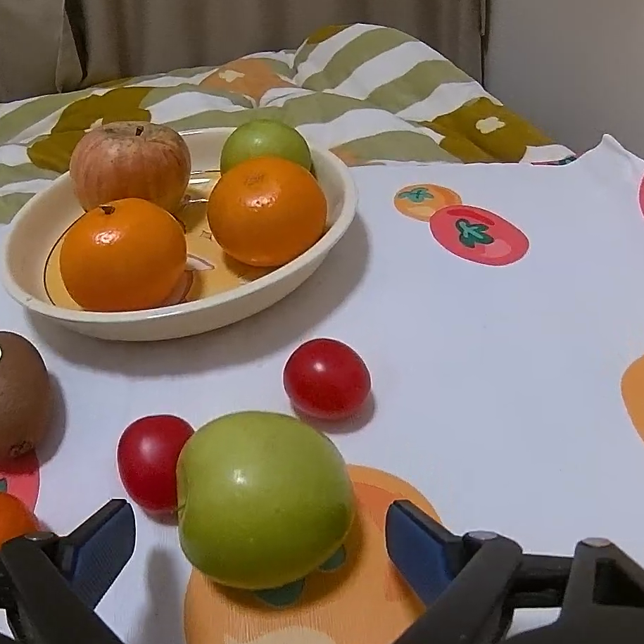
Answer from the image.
Does the green apple @ 266,493 span less than 8 centimetres in width? Return a boolean.
true
which direction in depth does the green apple @ 266,493 travel to get to the bowl @ 242,295: farther from the camera or closer to it?
farther
Direction in the image for moving the green apple @ 266,493 to the bowl @ 242,295? Answer up or down.
up
